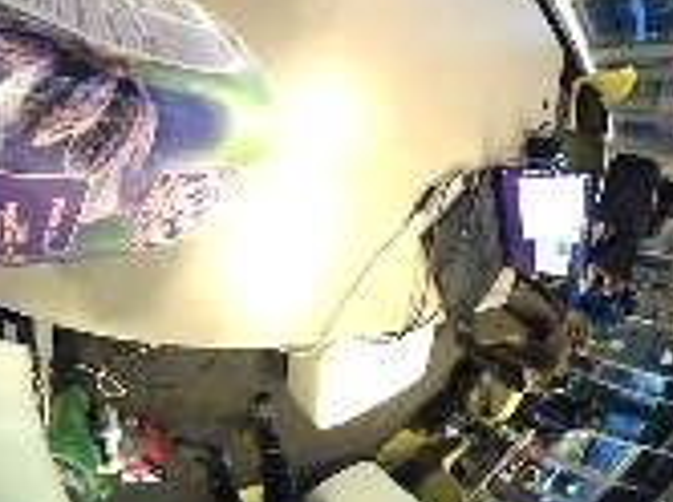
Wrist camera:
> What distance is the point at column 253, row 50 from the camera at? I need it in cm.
About 28.3 cm.
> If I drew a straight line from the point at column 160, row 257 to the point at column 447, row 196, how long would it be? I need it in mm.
About 500 mm.
